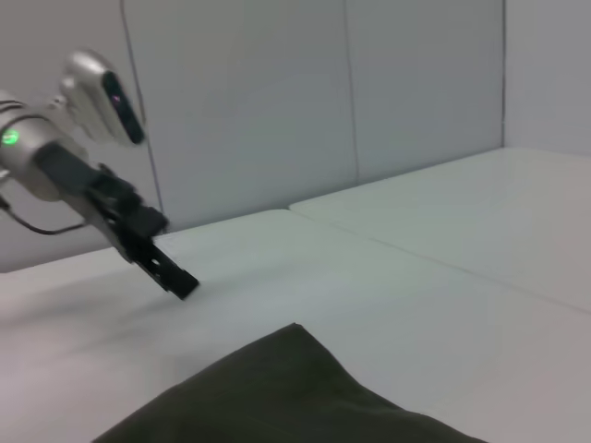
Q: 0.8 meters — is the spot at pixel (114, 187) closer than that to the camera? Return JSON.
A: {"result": true}
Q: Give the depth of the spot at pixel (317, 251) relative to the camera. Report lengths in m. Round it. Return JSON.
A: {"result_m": 0.75}
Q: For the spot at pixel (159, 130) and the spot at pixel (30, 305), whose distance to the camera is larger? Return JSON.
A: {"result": "spot at pixel (159, 130)"}
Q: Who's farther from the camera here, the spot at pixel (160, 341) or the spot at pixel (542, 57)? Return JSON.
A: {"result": "spot at pixel (542, 57)"}
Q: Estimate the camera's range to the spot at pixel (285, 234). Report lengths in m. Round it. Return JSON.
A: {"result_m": 0.83}
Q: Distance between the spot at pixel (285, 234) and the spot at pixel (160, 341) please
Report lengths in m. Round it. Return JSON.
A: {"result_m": 0.32}
